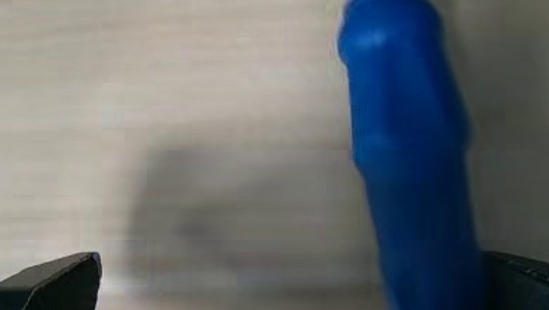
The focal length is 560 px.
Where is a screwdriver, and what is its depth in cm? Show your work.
Pixel: (409, 118)
Edges: (381, 276), (484, 261)
Size in the image = √((484 − 381)² + (276 − 261)²) = 104 px
Actual size ≈ 1.7 cm
Distance = focal length × actual size ÷ size in the image = 560 × 1.7 ÷ 104 = 9.2 cm
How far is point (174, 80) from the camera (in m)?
0.12
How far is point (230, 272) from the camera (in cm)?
11.2
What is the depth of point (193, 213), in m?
0.12
